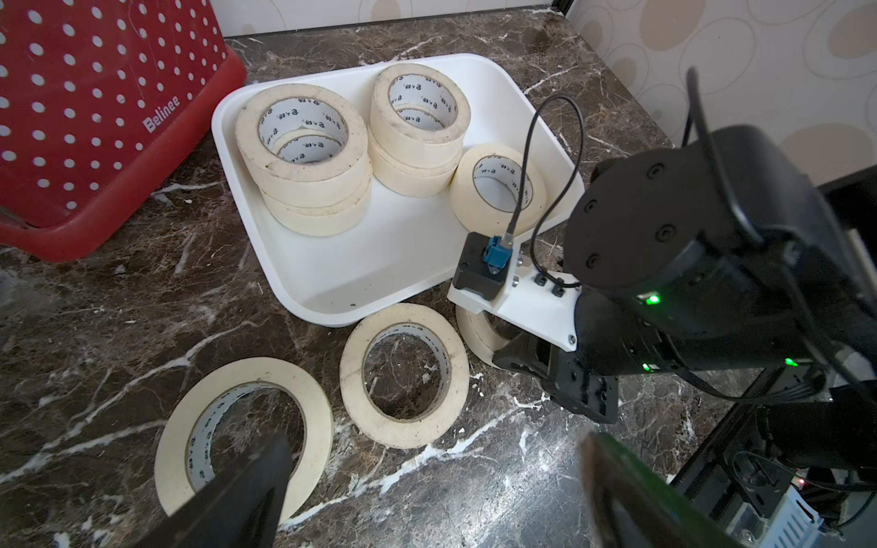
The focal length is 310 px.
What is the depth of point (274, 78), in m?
0.41
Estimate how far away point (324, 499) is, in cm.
25.4
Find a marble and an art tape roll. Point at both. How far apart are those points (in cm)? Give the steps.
Marble: pixel (120, 324), depth ≈ 26.5 cm
Art tape roll: pixel (415, 320), depth ≈ 29.0 cm
Offset across the image ≈ 25.5 cm
Depth offset = 29.0 - 26.5 = 2.5 cm
Total distance = √(offset across the image² + depth offset²) = √(25.5² + 2.5²) = 25.6 cm
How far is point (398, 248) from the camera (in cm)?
35.4
